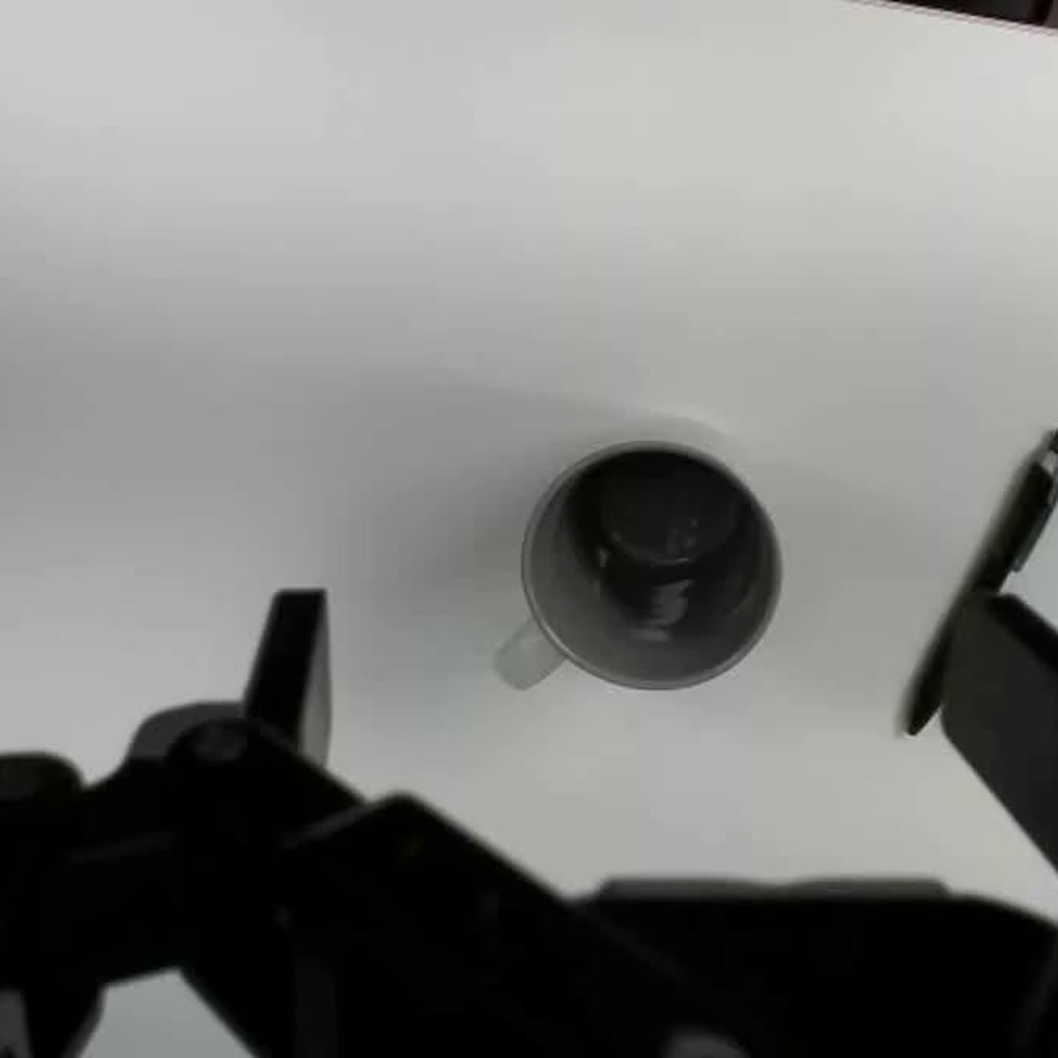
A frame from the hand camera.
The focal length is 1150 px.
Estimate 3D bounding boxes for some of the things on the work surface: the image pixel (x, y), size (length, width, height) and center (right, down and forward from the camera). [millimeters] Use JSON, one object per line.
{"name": "white mug", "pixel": [647, 562], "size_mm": [102, 70, 122], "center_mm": [41, 10, 452]}

